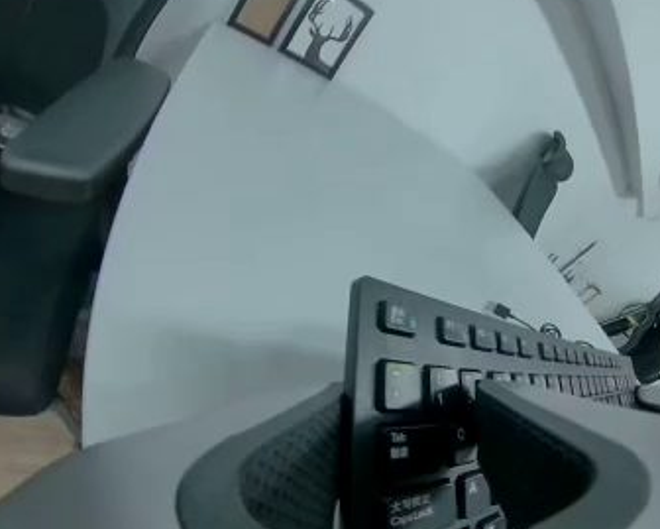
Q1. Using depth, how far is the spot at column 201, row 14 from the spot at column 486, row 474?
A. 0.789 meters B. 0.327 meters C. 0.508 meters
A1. A

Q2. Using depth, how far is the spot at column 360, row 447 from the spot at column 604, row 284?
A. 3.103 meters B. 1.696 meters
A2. A

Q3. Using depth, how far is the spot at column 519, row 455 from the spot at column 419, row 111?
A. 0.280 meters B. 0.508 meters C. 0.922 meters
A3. C

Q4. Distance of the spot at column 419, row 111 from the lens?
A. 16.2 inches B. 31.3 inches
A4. B

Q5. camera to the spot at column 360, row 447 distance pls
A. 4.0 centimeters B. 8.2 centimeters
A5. B

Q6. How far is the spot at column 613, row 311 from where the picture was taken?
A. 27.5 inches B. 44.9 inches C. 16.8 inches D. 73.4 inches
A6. D

